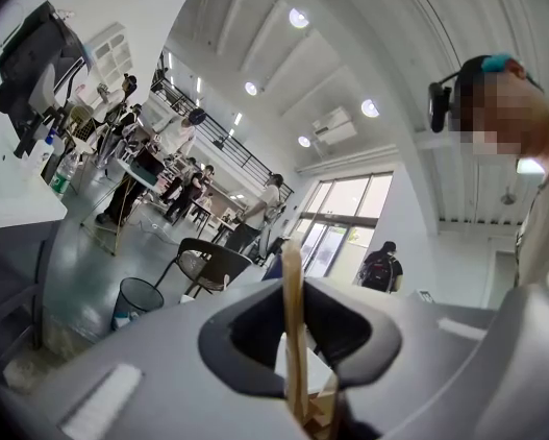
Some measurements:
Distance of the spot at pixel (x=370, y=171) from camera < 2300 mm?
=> Nope.
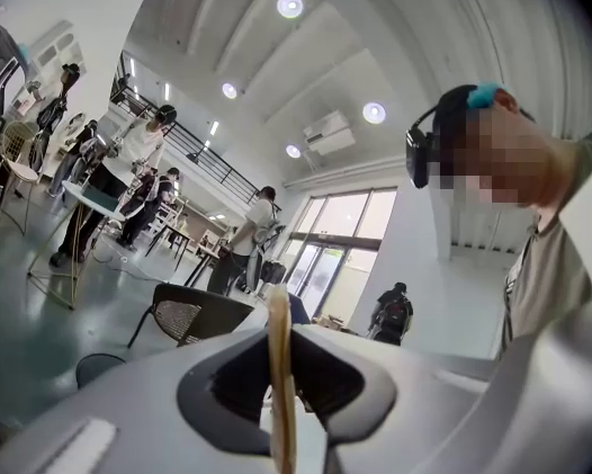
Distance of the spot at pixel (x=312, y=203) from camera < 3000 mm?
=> Nope.
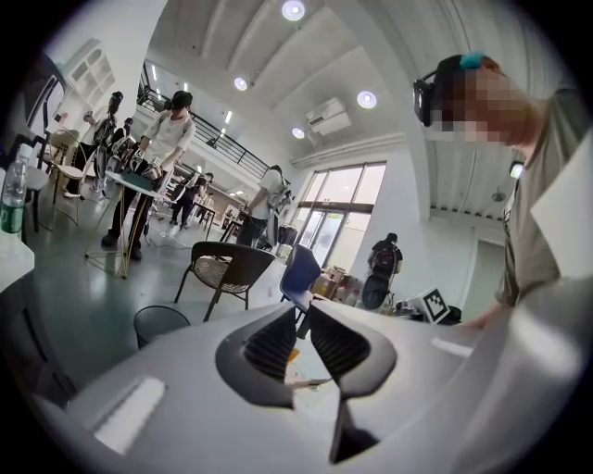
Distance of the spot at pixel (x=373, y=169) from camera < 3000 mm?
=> Nope.
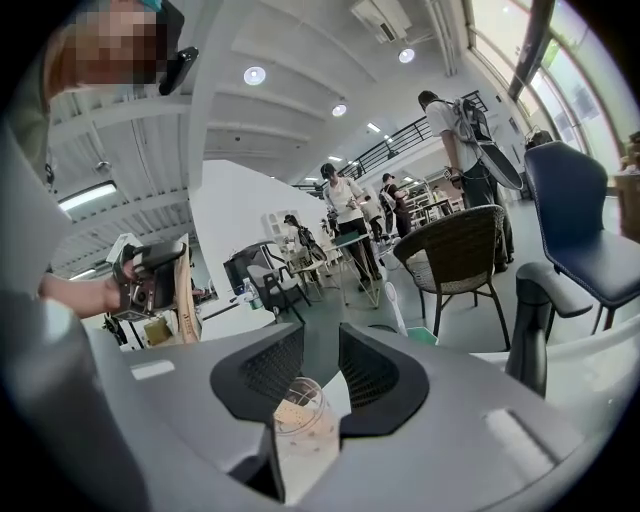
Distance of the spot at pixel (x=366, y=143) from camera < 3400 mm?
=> Nope.
